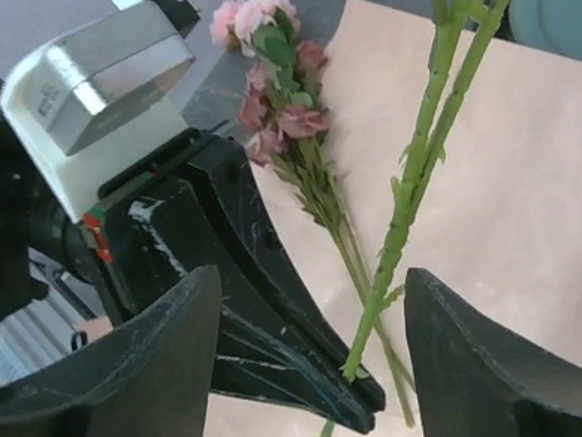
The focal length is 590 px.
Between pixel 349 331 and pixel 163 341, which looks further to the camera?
pixel 349 331

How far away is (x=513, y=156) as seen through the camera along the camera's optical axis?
53.3 centimetres

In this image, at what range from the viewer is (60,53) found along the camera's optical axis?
169mm

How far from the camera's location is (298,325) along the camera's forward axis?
232 mm

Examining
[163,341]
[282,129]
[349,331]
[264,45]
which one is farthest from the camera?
[264,45]

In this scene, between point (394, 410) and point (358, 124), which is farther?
point (358, 124)

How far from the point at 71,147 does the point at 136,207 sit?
0.029 metres

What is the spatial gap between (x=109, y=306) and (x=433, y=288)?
149mm

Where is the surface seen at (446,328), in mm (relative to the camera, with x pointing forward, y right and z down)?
(100, 27, 19)

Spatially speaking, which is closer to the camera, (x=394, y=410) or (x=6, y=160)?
(x=6, y=160)

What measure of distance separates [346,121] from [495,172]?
189 millimetres

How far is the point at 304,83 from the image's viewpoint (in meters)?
0.682

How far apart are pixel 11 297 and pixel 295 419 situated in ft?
1.127

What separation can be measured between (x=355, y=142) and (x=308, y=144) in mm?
55

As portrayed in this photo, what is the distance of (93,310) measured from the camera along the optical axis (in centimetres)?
72.9

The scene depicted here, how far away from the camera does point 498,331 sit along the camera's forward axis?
9.8 cm

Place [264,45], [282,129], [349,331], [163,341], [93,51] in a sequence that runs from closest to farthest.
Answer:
[163,341] → [93,51] → [349,331] → [282,129] → [264,45]

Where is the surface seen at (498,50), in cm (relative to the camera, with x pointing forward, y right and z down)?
(54.3, 19.9, -16.1)

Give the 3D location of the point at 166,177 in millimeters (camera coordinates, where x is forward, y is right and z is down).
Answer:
(215, -45, -15)

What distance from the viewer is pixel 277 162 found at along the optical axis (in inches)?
25.01

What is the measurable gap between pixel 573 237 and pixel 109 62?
0.433 metres

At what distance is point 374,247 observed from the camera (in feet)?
1.939

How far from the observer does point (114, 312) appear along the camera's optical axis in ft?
0.756
